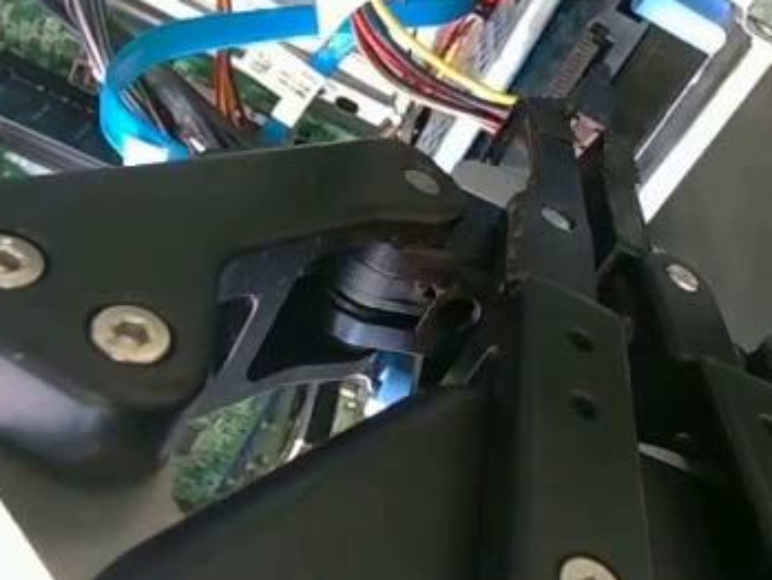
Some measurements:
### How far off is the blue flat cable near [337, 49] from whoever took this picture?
Roughly 27.1 centimeters

